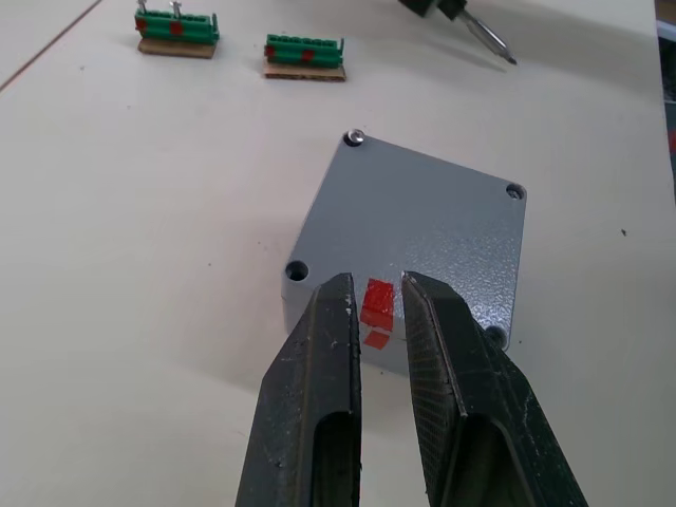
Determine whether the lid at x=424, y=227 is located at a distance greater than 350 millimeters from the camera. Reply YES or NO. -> NO
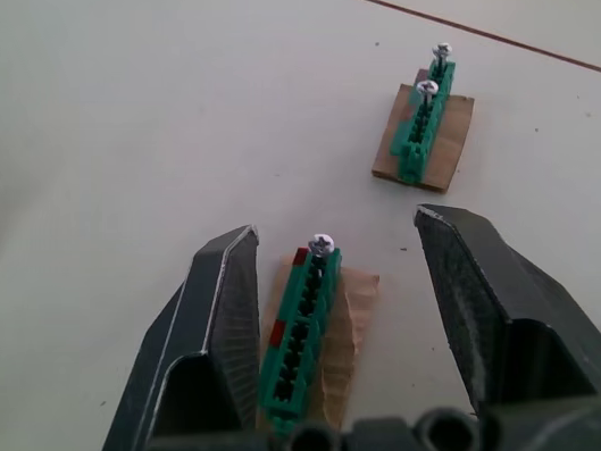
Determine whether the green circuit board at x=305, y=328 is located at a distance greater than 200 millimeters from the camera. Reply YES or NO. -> NO
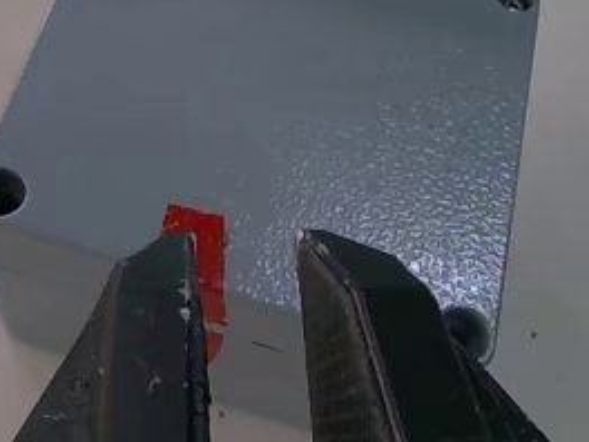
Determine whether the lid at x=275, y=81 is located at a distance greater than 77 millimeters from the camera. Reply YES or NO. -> YES
